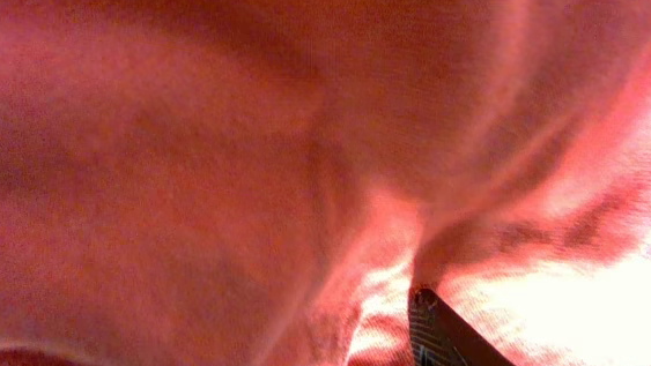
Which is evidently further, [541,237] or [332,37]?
[541,237]

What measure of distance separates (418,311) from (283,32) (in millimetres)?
66

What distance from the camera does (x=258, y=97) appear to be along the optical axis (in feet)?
0.200

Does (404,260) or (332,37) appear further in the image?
(404,260)

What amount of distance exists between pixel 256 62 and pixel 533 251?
0.078 meters

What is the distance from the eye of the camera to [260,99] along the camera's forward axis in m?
0.061

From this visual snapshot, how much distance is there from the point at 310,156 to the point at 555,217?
0.061 m

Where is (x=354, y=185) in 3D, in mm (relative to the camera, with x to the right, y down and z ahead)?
(6, 0, 76)

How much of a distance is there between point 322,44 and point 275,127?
16 mm

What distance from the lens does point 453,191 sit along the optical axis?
0.265 ft

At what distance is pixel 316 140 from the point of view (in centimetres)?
6.8

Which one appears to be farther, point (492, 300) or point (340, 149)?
point (492, 300)

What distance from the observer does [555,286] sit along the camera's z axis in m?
0.094

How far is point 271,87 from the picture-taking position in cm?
6.1

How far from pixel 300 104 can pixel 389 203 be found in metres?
0.030

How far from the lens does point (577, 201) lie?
0.275ft

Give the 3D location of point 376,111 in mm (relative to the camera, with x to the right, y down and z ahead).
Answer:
(9, -13, 67)

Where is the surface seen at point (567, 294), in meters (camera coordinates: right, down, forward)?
(0.064, 0.030, 0.096)

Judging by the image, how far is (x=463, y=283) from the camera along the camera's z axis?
0.094m

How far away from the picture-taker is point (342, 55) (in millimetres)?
59
